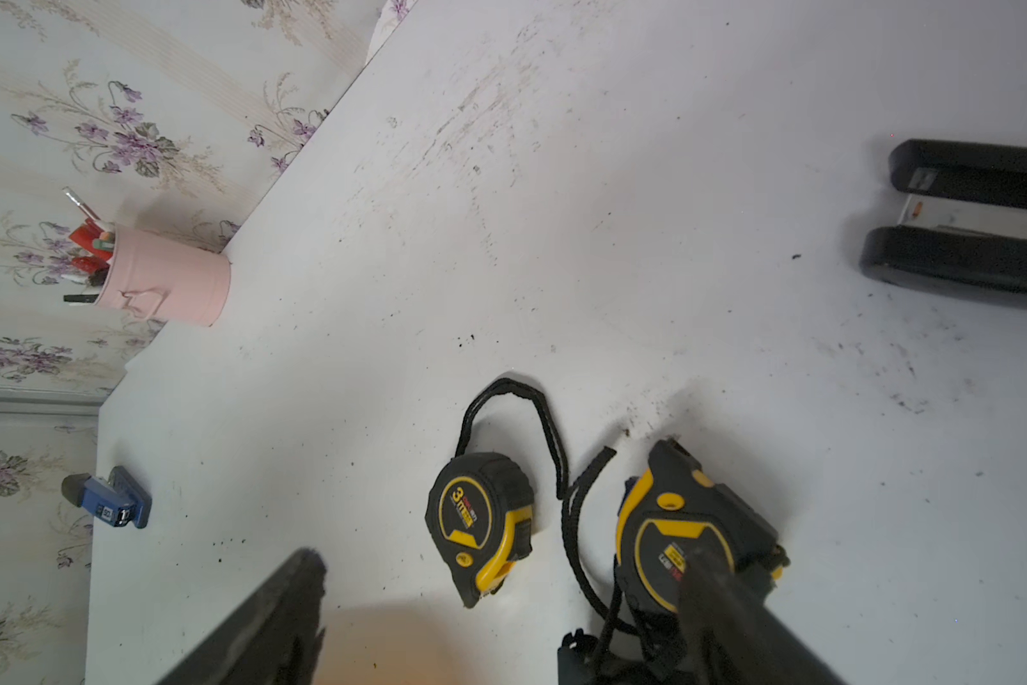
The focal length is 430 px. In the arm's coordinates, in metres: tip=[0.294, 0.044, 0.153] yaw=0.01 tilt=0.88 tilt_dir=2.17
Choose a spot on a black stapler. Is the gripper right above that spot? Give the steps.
Black stapler: pixel (997, 233)
Spot straight below the gripper: (645, 508)
Offset right in the image ≈ 0.125 m
Offset up in the image ≈ 0.094 m
Image right, in the arm's axes = (cos(yaw), sin(yaw)) = (cos(0.01), sin(0.01)) = (1.000, 0.010)
Image up, in the arm's axes = (-sin(yaw), cos(yaw)) = (-0.010, 1.000)
Move = offset right · image right + offset up · image up = 0.125 · (1.000, 0.010) + 0.094 · (-0.010, 1.000) = (0.124, 0.095) m
Target = tip + move = (0.294, 0.044) + (0.124, 0.095) = (0.418, 0.139) m
Length of the move = √(0.124² + 0.095²) = 0.156 m
Lined up (within 0.02 m)? 0.156 ≥ 0.02, so no
